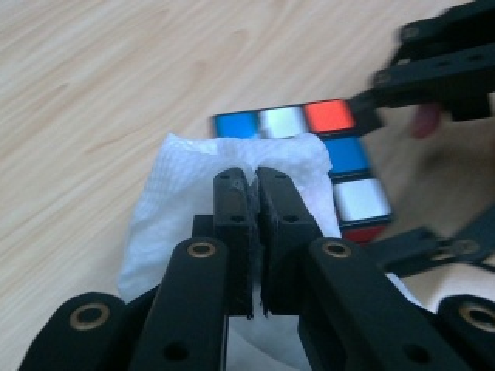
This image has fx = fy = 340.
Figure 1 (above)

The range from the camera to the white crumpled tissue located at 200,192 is 97 mm.
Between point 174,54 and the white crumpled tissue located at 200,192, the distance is 169 mm.
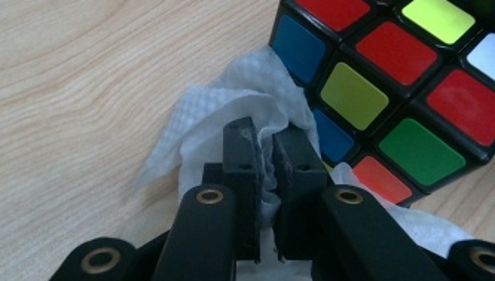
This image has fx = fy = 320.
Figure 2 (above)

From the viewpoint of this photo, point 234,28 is 148 mm away.
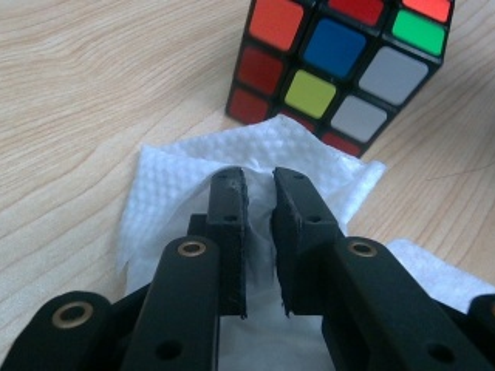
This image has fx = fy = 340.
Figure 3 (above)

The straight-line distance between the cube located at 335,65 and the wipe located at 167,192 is 69 mm.
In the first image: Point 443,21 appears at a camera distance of 142 mm.
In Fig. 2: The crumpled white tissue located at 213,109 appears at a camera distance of 91 mm.
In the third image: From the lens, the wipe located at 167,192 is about 100 mm away.
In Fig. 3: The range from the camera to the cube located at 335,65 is 114 mm.
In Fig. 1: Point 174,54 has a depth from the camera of 232 mm.
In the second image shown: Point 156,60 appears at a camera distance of 133 mm.
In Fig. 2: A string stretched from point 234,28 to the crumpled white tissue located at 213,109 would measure 71 mm.
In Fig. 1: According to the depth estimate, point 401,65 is 148 mm from the camera.
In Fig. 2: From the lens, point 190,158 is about 92 mm away.
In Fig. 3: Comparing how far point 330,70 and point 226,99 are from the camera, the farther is point 226,99.
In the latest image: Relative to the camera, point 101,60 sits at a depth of 141 mm.
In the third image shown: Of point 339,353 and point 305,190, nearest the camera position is point 339,353.
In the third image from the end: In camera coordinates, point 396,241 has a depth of 129 mm.
